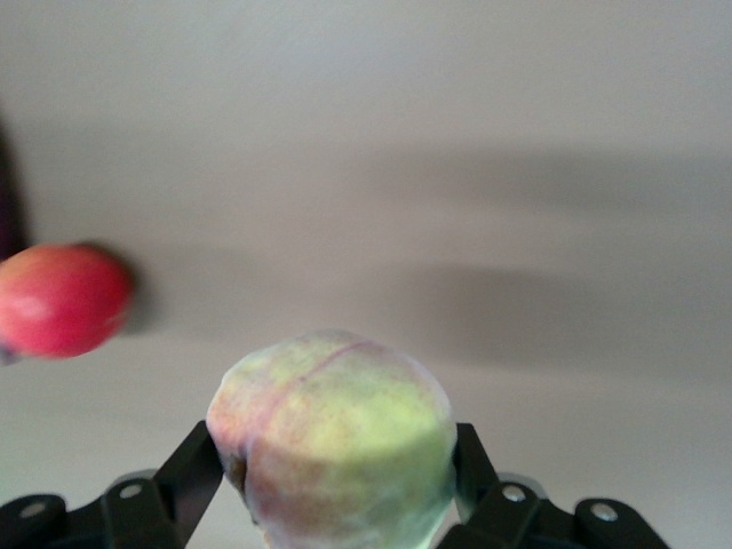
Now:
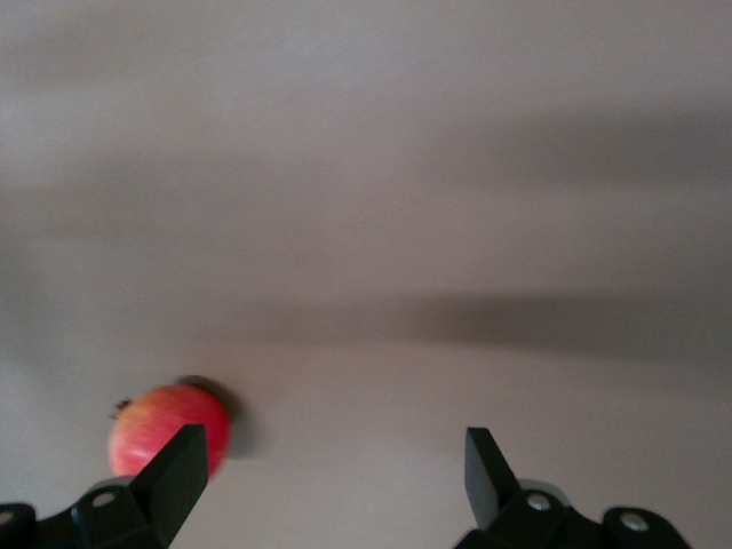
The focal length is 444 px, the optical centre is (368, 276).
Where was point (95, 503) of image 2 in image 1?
on the gripper
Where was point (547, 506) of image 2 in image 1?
on the gripper
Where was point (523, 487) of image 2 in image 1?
on the gripper
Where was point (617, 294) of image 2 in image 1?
[511, 152]
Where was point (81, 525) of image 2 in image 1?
on the gripper
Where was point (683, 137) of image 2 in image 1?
[576, 0]
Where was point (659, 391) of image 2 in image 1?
[538, 248]
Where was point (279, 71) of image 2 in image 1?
out of view
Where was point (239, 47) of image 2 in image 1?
out of view
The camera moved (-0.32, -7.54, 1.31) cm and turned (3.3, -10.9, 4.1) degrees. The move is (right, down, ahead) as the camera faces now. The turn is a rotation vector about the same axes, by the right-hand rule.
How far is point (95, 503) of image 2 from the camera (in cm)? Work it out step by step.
Match in image 1: it moves with the camera, so can't triangulate
Depth by eye ~ 10.2 cm
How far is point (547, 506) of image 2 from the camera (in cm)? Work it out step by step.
Match in image 1: it moves with the camera, so can't triangulate
Depth by eye ~ 10.2 cm
